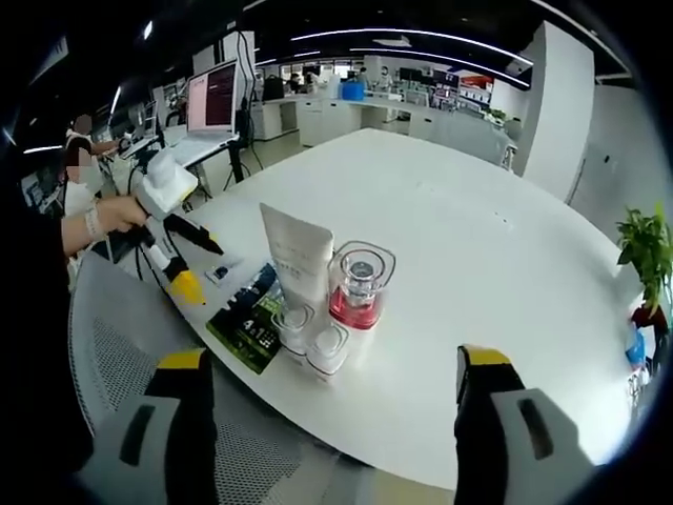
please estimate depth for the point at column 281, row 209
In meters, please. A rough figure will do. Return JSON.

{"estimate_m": 0.47}

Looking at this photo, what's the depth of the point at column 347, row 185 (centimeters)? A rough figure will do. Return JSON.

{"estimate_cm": 55}

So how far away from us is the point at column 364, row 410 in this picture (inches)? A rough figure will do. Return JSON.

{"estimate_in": 8}

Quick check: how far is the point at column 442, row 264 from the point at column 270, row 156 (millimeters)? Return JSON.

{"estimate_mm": 2913}

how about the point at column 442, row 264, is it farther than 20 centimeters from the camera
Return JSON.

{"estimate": true}

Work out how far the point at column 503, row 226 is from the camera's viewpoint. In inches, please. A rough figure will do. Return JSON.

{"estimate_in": 17}

